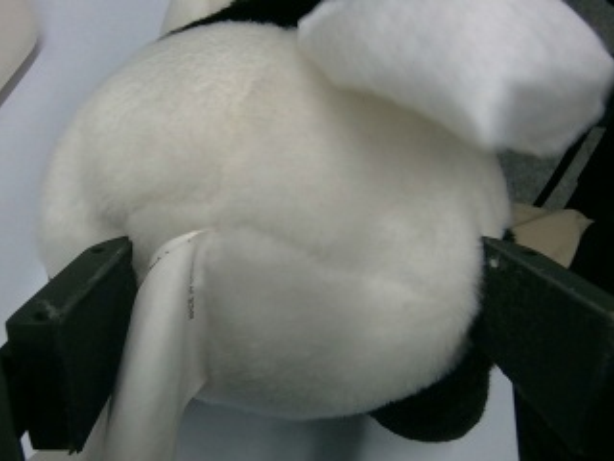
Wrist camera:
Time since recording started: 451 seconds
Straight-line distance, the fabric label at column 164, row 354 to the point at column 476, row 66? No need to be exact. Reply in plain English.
Measured in 3D, the distance from the fabric label at column 164, row 354 to the point at column 476, row 66 is 3 inches.
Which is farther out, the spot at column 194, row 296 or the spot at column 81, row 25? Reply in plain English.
Out of the spot at column 194, row 296 and the spot at column 81, row 25, the one further from the camera is the spot at column 81, row 25.
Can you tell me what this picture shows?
A black-and-white plush toy with a white fabric tag sits between the two dark jaws of a gripper.
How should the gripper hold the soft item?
Gently, around its body, without tugging the tag.
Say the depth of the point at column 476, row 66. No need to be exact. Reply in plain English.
The depth at the point at column 476, row 66 is 3 inches.
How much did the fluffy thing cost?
The photo can't tell me its price.
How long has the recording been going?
It has been going for 451 seconds.
